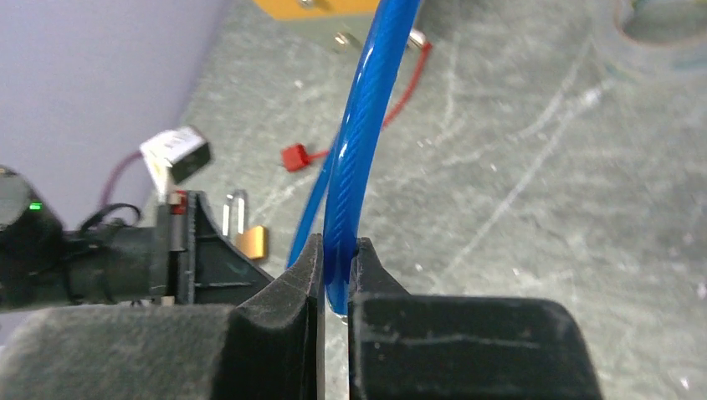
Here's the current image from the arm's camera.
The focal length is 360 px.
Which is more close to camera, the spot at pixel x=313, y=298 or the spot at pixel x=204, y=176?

The spot at pixel x=313, y=298.

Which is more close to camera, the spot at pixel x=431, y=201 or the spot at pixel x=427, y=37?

The spot at pixel x=431, y=201.

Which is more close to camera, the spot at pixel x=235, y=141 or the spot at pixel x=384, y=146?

The spot at pixel x=384, y=146.

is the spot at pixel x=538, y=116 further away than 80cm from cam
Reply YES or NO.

NO.

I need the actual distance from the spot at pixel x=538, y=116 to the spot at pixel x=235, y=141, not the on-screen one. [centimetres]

48.5cm.

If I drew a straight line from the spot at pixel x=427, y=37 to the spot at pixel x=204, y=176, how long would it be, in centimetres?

45.0cm.

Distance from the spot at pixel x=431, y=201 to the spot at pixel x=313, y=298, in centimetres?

33.4cm.

